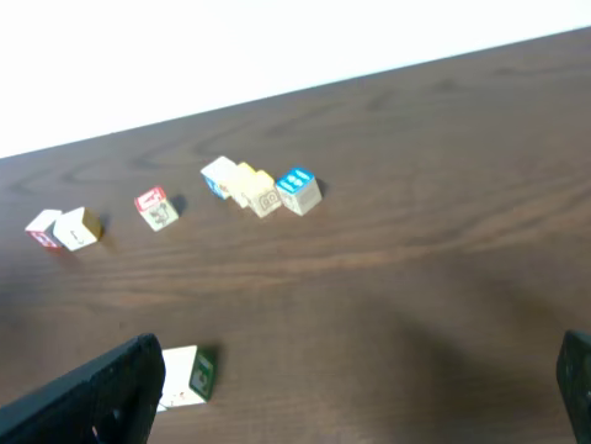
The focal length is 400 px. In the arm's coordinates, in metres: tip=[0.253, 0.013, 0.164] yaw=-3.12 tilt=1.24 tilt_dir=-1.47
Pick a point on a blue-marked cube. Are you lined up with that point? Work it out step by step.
Blue-marked cube: at (297, 185)
Going straight down, the gripper lands: below the image
Gap right in the image ≈ -0.086 m
Gap up in the image ≈ 0.251 m
Image right, in the arm's axes = (cos(yaw), sin(yaw)) = (cos(-3.12), sin(-3.12)) = (-1.000, -0.022)
Image up, in the arm's axes = (-sin(yaw), cos(yaw)) = (0.022, -1.000)
Move = gap right * image right + gap up * image up = -0.086 * (-1.000, -0.022) + 0.251 * (0.022, -1.000) = (0.092, -0.249) m
Goal = tip + move = (0.253, 0.013) + (0.092, -0.249) = (0.345, -0.236) m
Distance to move = sqrt(0.092^2 + (-0.249)^2) = 0.265 m
Lined up (within 0.02 m)? 0.265 >= 0.02, so no
